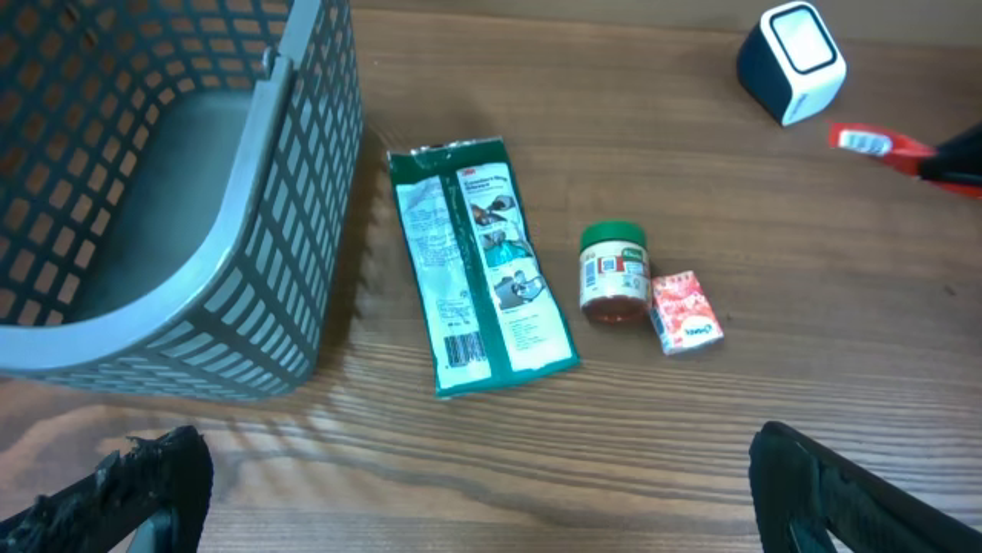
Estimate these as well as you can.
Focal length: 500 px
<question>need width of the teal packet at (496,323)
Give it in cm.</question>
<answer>approx. 12.3 centimetres</answer>
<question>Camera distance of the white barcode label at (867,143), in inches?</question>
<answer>approx. 15.4 inches</answer>
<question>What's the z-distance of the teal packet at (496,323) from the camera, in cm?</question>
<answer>approx. 48.6 centimetres</answer>
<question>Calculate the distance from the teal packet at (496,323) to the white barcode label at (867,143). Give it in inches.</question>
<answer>approx. 13.5 inches</answer>
